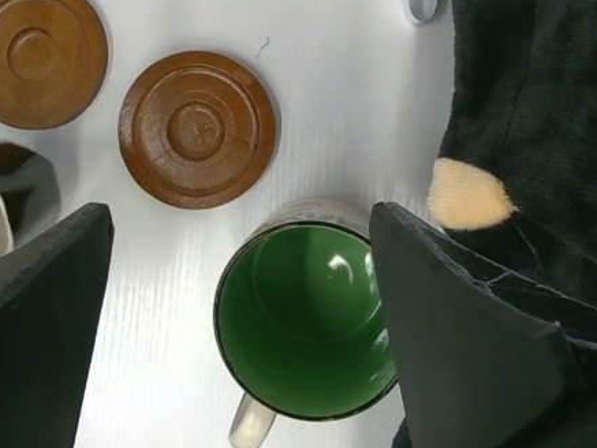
To reach the horizontal middle of the picture, the brown coaster at [198, 123] must slide right.
Sliding the green-lined mug at [302, 339] over to the brown coaster at [198, 123] would move it in the image in this vertical direction: up.
As viewed by the camera, the gripper fingers sit, relative to the green-lined mug at [302, 339], on the left.
